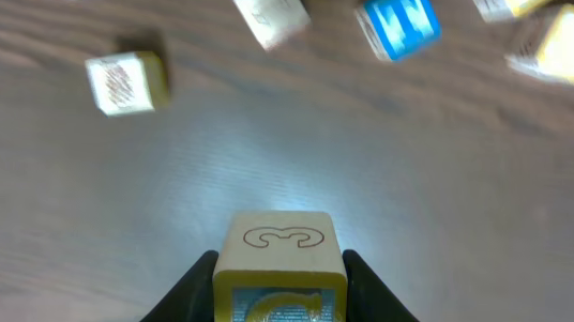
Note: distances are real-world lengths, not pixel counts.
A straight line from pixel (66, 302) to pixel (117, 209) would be 100 mm long.
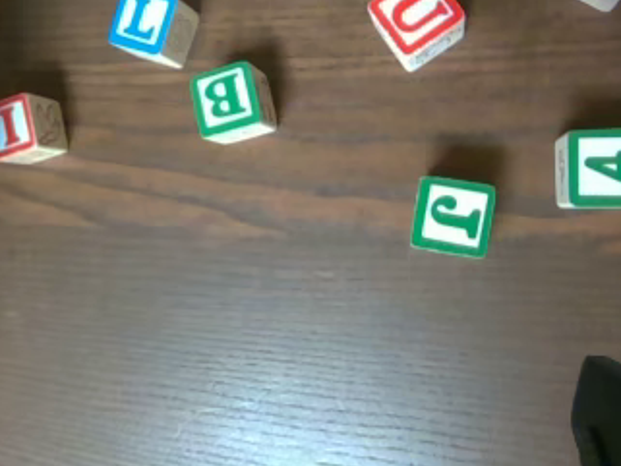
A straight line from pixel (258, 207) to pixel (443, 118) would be 98 mm long.
